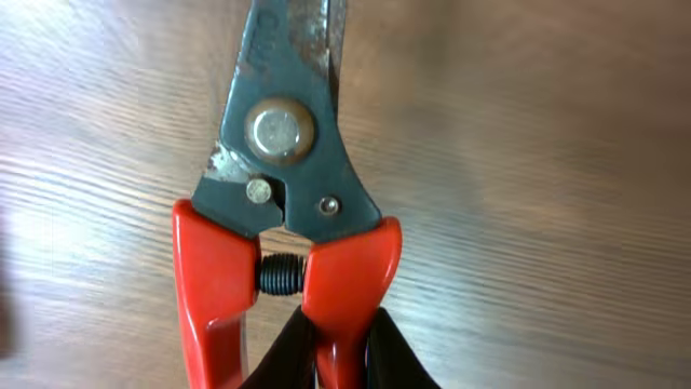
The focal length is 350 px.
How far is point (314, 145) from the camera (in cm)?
7.4
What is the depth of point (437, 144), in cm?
12.6
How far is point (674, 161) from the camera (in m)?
0.131
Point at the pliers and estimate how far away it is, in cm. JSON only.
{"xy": [279, 179], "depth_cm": 7.6}
